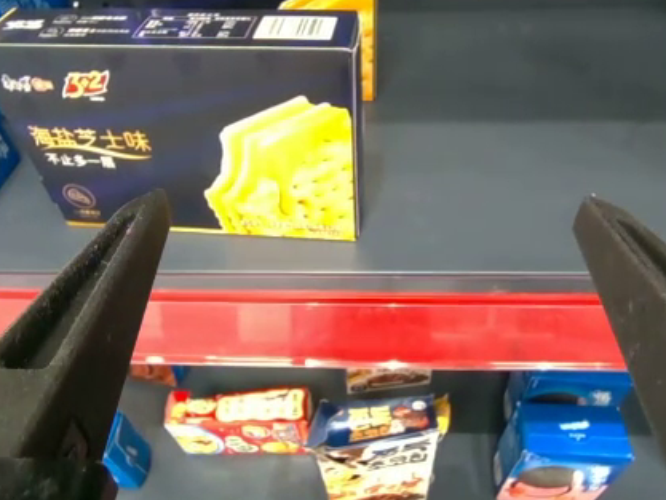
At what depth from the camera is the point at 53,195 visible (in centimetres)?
26.5

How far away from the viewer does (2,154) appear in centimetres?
30.2

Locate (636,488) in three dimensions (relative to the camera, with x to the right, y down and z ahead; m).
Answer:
(0.329, 0.258, 0.566)

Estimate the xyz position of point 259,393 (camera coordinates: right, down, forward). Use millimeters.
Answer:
(-80, 155, 568)

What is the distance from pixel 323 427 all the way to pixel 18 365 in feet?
1.37

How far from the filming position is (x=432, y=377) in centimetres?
66.6

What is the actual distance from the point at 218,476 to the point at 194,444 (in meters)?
0.05

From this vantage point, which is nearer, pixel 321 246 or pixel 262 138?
pixel 262 138

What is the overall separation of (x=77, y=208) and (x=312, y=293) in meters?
0.13

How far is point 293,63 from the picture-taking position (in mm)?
197

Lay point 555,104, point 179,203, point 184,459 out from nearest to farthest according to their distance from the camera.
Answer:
point 179,203 < point 555,104 < point 184,459

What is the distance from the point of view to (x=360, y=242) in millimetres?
266

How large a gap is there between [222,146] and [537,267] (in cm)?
15.9

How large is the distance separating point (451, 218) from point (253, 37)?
0.448 feet

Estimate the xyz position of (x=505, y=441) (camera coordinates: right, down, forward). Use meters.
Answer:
(0.180, 0.200, 0.546)

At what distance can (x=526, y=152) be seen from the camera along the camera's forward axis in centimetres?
30.8

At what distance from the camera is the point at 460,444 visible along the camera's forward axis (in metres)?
0.61

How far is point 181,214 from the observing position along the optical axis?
26.5 centimetres

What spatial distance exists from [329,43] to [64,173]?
0.485ft

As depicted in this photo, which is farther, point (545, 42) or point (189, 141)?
point (545, 42)

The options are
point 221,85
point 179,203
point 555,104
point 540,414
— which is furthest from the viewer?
point 540,414

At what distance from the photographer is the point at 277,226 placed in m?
0.26

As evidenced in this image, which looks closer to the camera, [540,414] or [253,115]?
[253,115]
